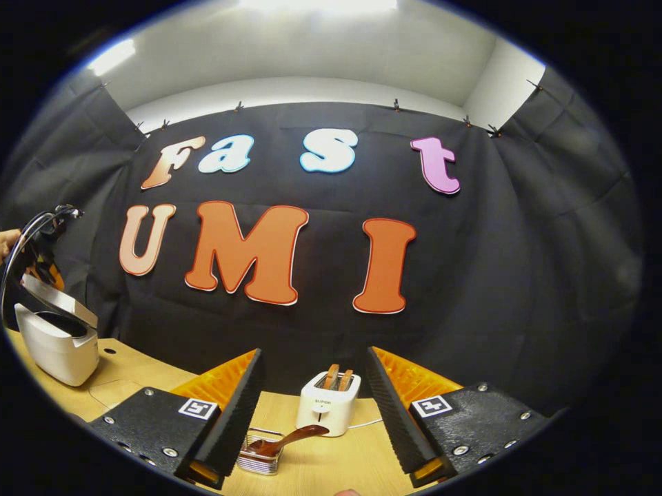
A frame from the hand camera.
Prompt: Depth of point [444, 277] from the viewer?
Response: around 592 millimeters

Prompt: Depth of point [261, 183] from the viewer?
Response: around 635 millimeters

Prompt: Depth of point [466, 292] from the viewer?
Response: around 555 millimeters

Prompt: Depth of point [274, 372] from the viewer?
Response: around 535 millimeters

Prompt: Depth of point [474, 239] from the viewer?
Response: around 609 millimeters

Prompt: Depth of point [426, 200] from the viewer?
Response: around 645 millimeters

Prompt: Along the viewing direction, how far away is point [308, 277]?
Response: around 567 millimeters

